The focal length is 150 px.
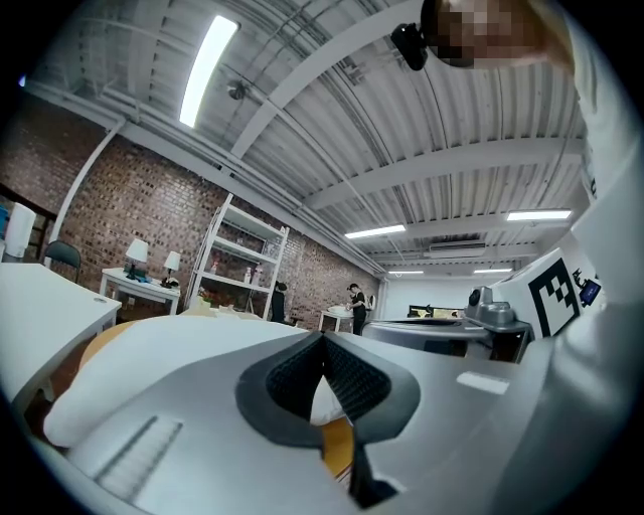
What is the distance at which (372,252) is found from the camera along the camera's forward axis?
5217mm

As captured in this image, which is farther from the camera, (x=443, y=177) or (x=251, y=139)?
(x=443, y=177)

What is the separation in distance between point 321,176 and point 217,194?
5.680 ft

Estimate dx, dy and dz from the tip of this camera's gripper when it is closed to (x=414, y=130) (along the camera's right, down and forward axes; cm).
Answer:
(107.2, -153.8, 118.1)

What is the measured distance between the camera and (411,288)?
534.8 cm

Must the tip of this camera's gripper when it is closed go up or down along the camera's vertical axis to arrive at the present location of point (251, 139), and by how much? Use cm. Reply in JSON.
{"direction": "up", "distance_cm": 149.1}

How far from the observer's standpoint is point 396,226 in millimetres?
2333

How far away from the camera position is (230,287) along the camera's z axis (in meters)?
2.147

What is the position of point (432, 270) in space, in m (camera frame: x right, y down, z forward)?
(4.043, 0.462, 4.811)

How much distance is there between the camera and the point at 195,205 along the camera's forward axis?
179.4 cm

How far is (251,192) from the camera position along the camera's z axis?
2.473 m

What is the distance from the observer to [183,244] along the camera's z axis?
167.4cm

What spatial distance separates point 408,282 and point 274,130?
618.5 cm

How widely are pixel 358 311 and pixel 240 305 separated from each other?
243.1 cm

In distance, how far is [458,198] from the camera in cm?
201.6

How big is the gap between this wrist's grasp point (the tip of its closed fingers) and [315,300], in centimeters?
357.9

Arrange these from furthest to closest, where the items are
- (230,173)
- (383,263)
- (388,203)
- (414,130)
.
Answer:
(383,263), (388,203), (230,173), (414,130)

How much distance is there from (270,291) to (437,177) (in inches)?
116.92

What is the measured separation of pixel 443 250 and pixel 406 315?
3.167 meters

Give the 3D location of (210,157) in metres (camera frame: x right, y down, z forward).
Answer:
(-1.607, -1.461, 1.682)

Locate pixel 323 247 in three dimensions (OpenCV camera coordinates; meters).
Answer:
(0.058, -0.244, 3.878)

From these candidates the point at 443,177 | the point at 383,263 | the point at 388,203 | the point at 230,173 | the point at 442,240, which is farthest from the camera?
the point at 383,263

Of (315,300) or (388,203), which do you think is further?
(315,300)

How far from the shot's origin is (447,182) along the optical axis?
5.951 ft

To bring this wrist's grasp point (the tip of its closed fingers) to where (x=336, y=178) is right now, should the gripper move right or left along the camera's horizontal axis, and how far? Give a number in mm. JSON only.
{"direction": "right", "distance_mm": 252}

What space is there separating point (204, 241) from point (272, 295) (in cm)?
127.8
